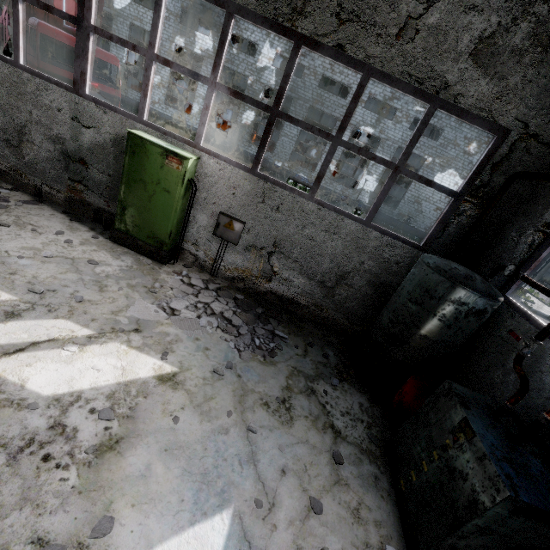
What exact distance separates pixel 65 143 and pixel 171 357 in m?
5.56

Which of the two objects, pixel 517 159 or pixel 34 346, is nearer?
pixel 34 346

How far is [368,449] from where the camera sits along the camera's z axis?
4.28 metres

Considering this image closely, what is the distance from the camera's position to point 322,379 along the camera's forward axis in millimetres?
5227

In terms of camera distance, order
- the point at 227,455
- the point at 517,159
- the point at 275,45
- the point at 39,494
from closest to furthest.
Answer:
the point at 39,494 < the point at 227,455 < the point at 517,159 < the point at 275,45

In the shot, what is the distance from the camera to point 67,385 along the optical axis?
338cm

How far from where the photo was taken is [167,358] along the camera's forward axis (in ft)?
14.0

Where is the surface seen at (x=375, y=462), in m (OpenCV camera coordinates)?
(1.52, 2.83, 4.14)

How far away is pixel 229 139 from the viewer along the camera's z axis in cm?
2759

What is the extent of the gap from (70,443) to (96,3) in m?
7.32

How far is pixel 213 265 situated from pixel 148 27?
100.0 ft

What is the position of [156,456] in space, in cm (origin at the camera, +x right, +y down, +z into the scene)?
(-134, 206, 311)

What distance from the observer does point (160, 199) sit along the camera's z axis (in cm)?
584

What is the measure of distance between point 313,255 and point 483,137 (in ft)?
90.4

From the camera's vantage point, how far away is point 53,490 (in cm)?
256

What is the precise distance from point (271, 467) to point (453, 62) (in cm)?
676

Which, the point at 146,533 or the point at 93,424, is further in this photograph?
the point at 93,424

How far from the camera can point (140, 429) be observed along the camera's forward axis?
3.28 meters

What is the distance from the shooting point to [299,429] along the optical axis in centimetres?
412

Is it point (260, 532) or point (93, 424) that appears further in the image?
point (93, 424)

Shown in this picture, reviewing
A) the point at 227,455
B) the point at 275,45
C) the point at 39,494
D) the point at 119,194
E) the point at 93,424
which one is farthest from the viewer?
the point at 275,45

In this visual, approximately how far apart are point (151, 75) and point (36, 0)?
8.05ft

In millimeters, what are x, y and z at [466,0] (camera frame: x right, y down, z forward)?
(2950, -4236, 4242)
